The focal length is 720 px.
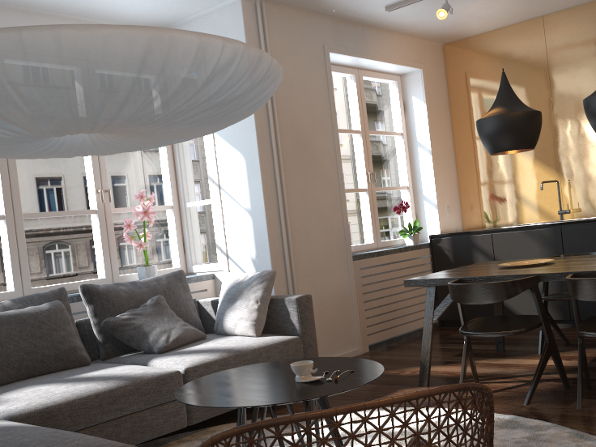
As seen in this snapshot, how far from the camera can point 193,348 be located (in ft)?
13.9

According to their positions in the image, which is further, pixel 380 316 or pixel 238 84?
pixel 380 316

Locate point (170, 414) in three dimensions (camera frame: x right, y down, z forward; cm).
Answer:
(-66, 99, 369)

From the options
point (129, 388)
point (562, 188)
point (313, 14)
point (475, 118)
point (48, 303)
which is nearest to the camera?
point (129, 388)

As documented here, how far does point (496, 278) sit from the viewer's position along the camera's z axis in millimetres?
4093

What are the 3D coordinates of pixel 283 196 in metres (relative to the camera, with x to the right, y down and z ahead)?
(-0.11, -0.20, 5.34)

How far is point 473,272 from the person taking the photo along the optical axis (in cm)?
448

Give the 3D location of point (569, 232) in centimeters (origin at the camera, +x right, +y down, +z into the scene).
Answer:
(224, 7, 586)

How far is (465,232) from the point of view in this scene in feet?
21.3

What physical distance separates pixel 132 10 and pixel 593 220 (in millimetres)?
3917

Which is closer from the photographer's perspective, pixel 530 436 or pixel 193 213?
pixel 530 436

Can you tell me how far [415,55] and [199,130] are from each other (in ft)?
15.5

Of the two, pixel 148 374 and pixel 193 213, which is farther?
pixel 193 213

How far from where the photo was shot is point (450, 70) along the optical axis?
728 cm

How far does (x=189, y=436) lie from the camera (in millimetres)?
3915

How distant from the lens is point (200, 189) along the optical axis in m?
58.5

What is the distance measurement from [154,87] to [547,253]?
4712 millimetres

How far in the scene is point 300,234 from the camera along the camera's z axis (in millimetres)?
5440

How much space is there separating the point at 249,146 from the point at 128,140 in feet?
8.64

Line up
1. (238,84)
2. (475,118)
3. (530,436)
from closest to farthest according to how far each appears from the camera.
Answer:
1. (238,84)
2. (530,436)
3. (475,118)

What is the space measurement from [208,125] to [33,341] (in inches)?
79.2

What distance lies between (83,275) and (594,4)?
49133mm

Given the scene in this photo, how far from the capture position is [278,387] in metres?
2.73
